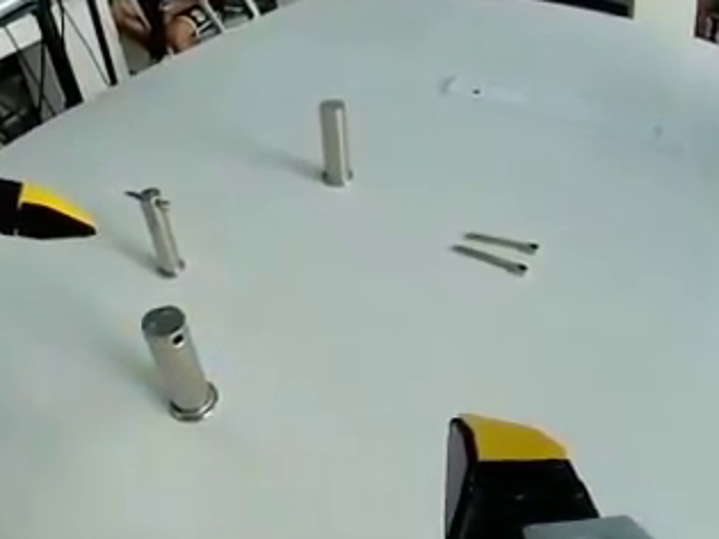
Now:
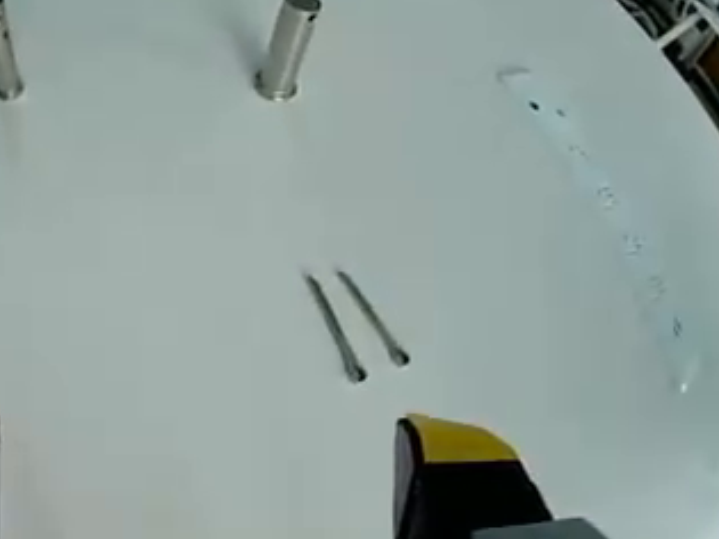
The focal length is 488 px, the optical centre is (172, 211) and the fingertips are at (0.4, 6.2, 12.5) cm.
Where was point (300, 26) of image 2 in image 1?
[338, 122]
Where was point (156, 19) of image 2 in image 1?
[227, 180]
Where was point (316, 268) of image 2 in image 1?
[454, 242]
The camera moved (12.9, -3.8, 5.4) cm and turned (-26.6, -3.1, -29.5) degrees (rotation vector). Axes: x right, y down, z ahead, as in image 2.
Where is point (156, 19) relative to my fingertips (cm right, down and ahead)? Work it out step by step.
In image 1: (227, 180)
Lens distortion: small
With the camera's turn undone = (227, 180) rotated by (26.6, 3.1, 29.5) degrees = (335, -17)
Parallax in x = 335 - 156 = 179 px
Pixels from centre = 335 - 172 = 163 px
Depth = (focal length * move right - pixels from centre * move ahead) / parallax = (488 * 12.9 - 163 * 5.4) / 179 = (6295.2 - 880.2) / 179 = 5415 / 179 = 30.3 cm
Right of the camera: about -1.1 cm
Down from the camera: about -12.6 cm
Offset = (right, down, depth) - fingertips = (-1.1, -12.6, 30.3) - (0.4, 6.2, 12.5) = (-1.5, -18.8, 17.8) cm
Between the fingers? no
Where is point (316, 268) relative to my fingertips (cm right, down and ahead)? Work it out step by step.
In image 1: (454, 242)
Lens distortion: too large to triangulate
Estimated depth: about 21.6 cm
Right of the camera: about 6.6 cm
Down from the camera: about 2.6 cm
Offset = (right, down, depth) - fingertips = (6.6, 2.6, 21.6) - (0.4, 6.2, 12.5) = (6.2, -3.6, 9.1) cm
Between the fingers? no
